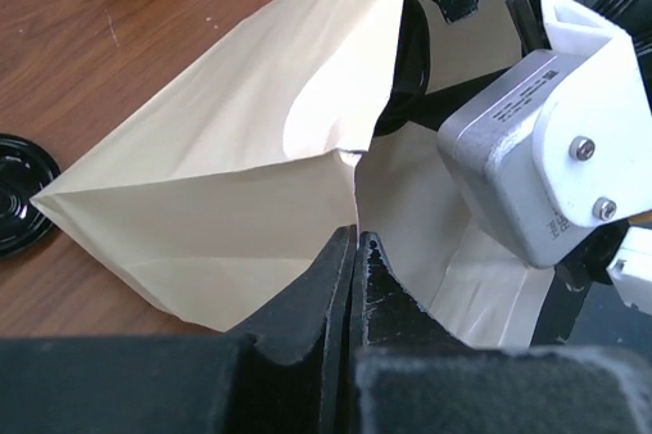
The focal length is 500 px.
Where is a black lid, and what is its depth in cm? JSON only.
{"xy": [8, 167], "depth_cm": 35.5}
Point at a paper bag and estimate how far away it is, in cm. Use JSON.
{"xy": [216, 193], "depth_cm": 19.4}
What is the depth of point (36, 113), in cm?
38.7
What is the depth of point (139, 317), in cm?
35.4
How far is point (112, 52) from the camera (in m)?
0.426
